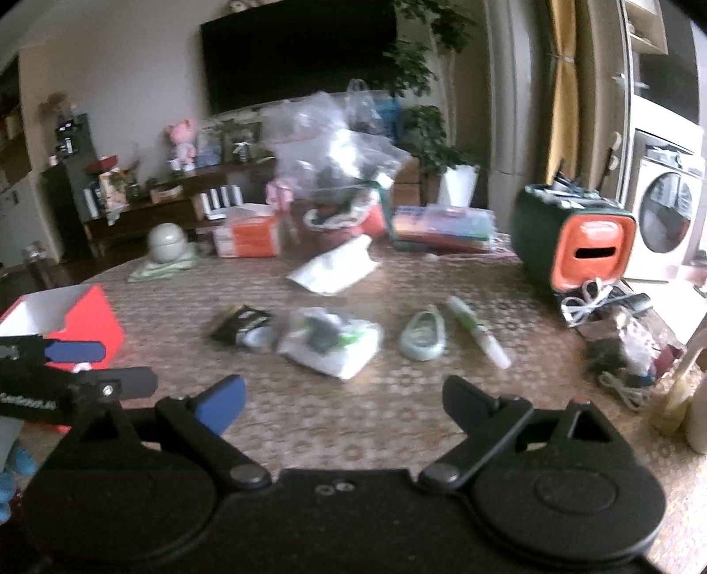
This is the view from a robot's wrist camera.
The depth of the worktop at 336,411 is 32.5 centimeters.
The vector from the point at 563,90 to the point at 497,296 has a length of 134.4 centimeters.
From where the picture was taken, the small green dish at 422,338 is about 38.6 centimeters away.
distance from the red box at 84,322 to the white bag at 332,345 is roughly 36.0 centimeters
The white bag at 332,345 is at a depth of 35.9 centimeters.
